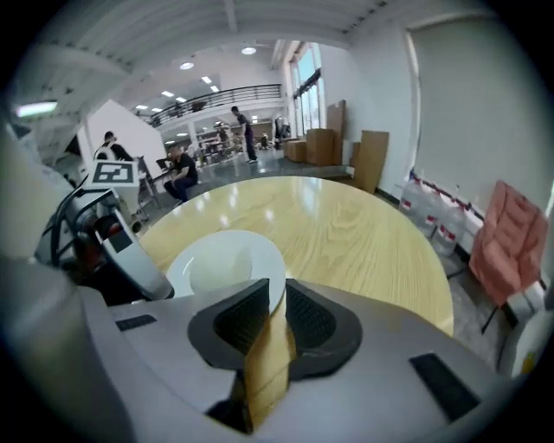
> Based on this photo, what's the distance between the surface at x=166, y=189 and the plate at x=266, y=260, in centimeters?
~265.1 cm
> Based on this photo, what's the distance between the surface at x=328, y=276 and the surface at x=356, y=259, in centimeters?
~5.0 cm
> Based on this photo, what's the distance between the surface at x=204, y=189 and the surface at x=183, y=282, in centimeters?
~249.3 cm
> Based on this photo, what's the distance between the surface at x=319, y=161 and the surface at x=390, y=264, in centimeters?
~264.7 cm
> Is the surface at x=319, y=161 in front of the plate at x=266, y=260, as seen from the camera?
No
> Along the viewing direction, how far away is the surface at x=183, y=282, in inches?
Approximately 5.5 in.
